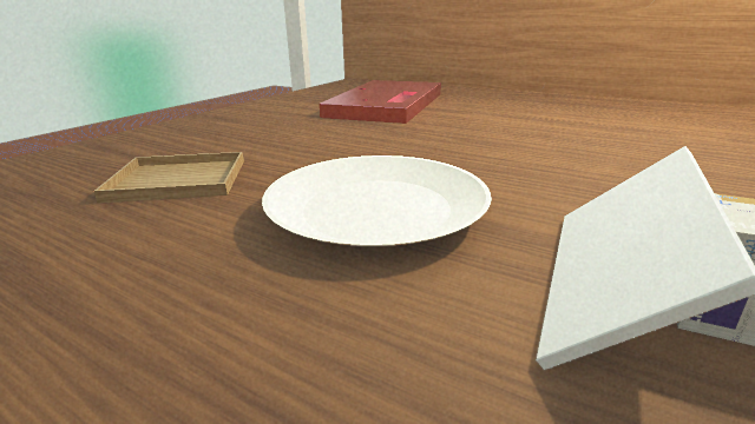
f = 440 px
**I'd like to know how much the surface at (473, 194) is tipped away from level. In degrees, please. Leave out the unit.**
31

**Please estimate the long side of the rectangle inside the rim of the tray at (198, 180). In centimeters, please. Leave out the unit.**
10

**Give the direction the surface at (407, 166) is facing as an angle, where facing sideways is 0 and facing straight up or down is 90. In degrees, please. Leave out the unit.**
59

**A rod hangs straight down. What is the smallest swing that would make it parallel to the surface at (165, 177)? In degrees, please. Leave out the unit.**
90

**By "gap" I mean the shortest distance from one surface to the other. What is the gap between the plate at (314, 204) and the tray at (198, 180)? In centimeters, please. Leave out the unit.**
5

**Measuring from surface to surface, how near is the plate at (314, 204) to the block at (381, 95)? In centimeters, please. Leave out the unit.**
19

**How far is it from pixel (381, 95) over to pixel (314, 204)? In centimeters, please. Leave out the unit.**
36

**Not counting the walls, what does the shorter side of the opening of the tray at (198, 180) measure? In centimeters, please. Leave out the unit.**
8

